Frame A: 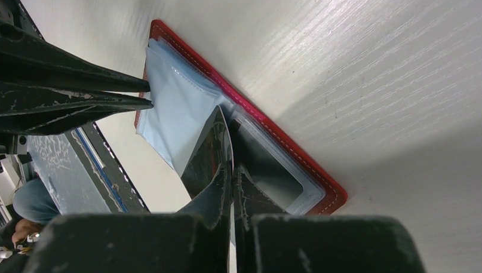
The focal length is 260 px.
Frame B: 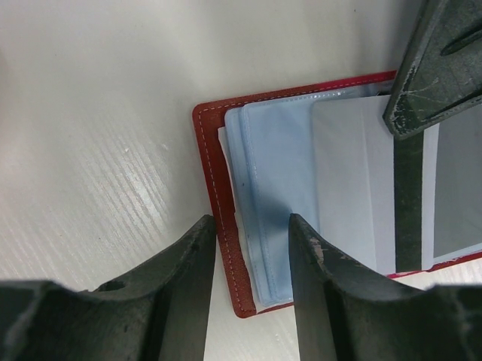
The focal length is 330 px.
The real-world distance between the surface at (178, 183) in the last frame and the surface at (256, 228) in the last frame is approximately 4.0 centimeters.
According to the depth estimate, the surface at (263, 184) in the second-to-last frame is 15.2 centimeters from the camera.
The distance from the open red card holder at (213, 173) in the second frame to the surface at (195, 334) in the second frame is 6.9 centimeters.
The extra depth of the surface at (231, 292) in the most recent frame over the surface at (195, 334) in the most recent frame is 6.1 centimeters.
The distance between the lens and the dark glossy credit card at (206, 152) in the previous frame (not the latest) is 17.3 centimeters.
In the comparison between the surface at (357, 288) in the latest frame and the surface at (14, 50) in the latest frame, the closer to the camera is the surface at (357, 288) in the latest frame.
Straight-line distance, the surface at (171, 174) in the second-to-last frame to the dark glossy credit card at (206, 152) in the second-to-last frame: 7.4 centimeters.
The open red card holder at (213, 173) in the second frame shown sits 14.4 centimeters from the camera.
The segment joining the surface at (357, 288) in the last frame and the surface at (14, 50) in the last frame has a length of 15.2 centimeters.
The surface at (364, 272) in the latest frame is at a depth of 8.1 centimeters.
